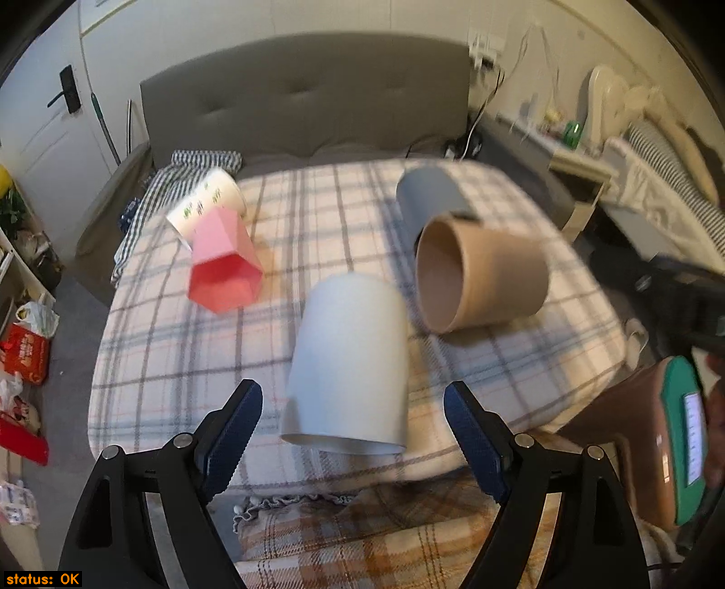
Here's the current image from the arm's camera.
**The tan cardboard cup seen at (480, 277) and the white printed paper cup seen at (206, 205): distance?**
About 269 mm

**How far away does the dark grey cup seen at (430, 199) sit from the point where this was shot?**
About 227 mm

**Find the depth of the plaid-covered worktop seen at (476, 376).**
About 198 mm

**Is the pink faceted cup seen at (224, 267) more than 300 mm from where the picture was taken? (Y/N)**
N

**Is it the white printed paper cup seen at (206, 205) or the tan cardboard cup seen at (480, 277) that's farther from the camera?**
The white printed paper cup

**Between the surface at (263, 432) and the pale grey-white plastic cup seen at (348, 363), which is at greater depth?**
The surface at (263, 432)

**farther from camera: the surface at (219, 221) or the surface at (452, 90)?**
The surface at (452, 90)

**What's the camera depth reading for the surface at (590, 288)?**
About 250 mm

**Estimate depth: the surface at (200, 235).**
About 215 mm

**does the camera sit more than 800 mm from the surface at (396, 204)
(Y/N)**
N

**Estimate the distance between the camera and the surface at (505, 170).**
About 681 mm

